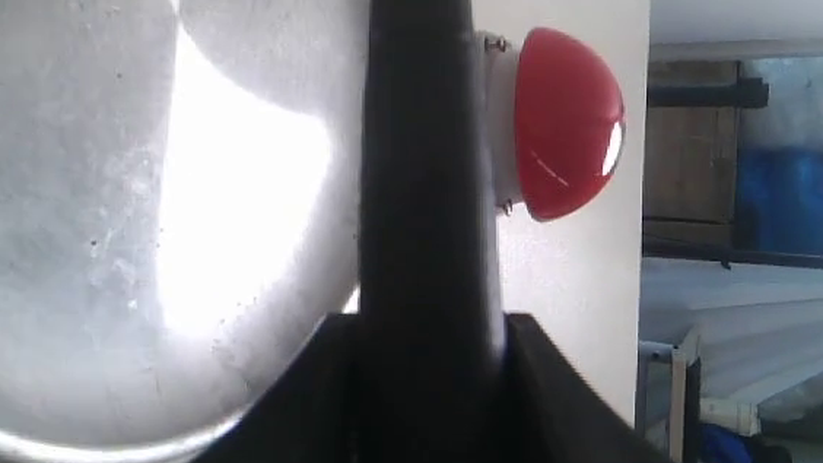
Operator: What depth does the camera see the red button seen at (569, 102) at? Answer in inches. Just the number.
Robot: 12
